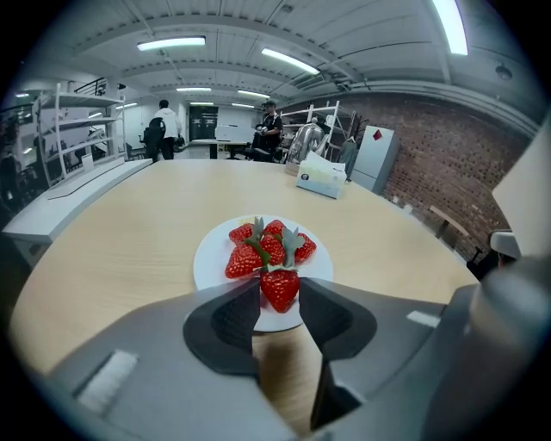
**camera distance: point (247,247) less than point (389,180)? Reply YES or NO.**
YES

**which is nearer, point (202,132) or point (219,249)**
point (219,249)

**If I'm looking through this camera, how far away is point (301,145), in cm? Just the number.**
43.8

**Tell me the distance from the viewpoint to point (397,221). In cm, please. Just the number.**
31.6

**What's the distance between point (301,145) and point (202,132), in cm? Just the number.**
651.8

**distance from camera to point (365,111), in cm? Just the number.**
207.8

